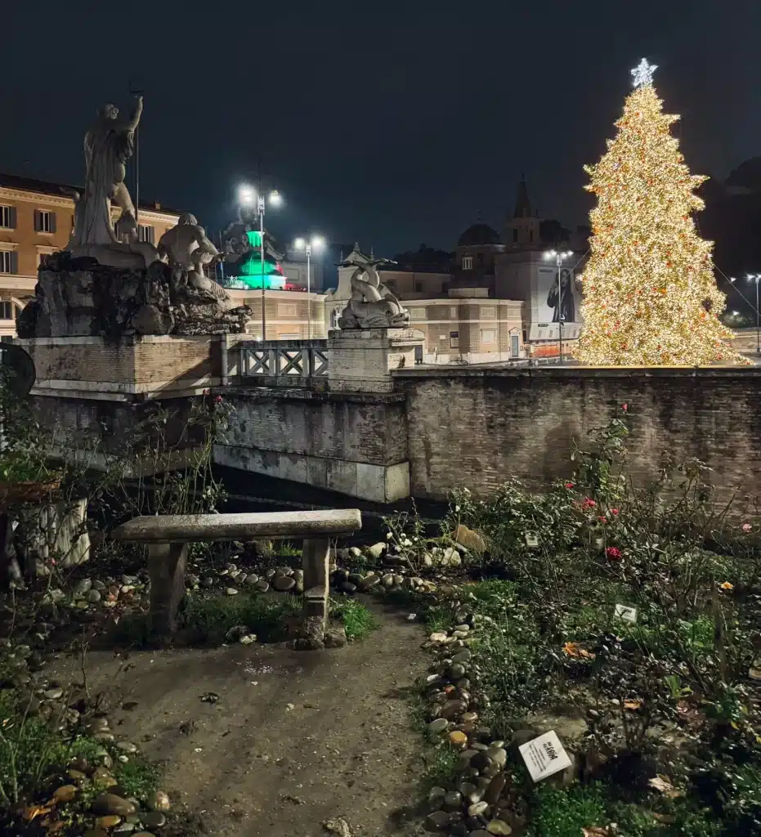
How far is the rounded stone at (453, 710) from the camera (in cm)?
537.9
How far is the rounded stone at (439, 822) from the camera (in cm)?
424.6
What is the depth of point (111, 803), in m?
4.207
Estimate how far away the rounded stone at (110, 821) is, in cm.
409.8
